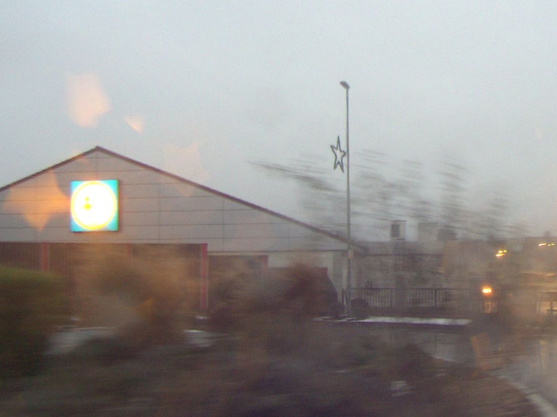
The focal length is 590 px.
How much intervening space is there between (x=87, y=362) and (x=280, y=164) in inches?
106

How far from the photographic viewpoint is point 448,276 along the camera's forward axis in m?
4.07

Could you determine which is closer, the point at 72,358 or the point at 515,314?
the point at 515,314

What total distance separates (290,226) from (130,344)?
72.8 feet

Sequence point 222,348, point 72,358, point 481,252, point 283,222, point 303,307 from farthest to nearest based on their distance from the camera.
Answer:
point 283,222, point 303,307, point 222,348, point 72,358, point 481,252

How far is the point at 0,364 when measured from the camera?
548 cm

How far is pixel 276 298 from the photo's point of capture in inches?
332

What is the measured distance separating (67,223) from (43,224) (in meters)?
1.21

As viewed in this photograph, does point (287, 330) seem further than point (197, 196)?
No

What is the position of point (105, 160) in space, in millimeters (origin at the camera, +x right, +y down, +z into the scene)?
(-8349, -2205, 31891)

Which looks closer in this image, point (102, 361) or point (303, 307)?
point (102, 361)

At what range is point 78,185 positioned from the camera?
31.9 m

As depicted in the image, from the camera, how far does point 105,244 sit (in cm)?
729

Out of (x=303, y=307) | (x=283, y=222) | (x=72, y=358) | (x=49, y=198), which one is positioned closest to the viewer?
(x=72, y=358)

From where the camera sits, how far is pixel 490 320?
375cm

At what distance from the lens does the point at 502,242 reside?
4632 millimetres

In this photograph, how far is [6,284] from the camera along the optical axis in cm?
552

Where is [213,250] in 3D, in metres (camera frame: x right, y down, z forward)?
(-3.09, 2.01, 30.11)

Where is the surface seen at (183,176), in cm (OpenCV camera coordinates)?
(-453, -144, 3074)

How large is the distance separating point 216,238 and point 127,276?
22.9 meters

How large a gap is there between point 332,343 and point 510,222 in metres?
3.07

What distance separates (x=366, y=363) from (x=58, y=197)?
2775cm

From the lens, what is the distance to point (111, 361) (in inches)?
268
